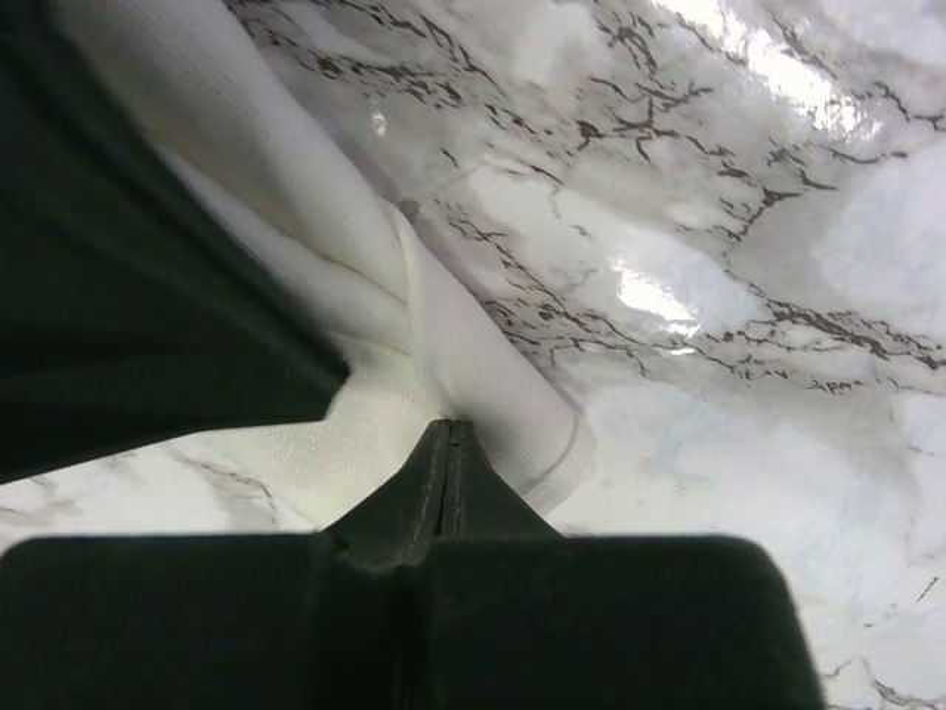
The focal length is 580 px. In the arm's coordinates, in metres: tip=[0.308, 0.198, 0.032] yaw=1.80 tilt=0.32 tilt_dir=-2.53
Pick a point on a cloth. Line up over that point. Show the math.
Cloth: at (429, 355)
Going straight down, the gripper lands at: (462, 396)
Offset right in the picture: about -0.005 m
Offset up in the picture: about 0.022 m
Picture right, in the arm's axes = (cos(yaw), sin(yaw)) = (cos(1.80), sin(1.80)) = (-0.227, 0.974)
Picture up, in the arm's axes = (-sin(yaw), cos(yaw)) = (-0.974, -0.227)
Move = offset right * picture right + offset up * picture up = -0.005 * (-0.227, 0.974) + 0.022 * (-0.974, -0.227) = (-0.020, -0.010) m
New position = tip + move = (0.308, 0.198) + (-0.020, -0.010) = (0.288, 0.188) m
Distance to move = sqrt((-0.020)^2 + (-0.010)^2) = 0.022 m
Already lined up (within 0.02 m)? 0.022 >= 0.02, so no
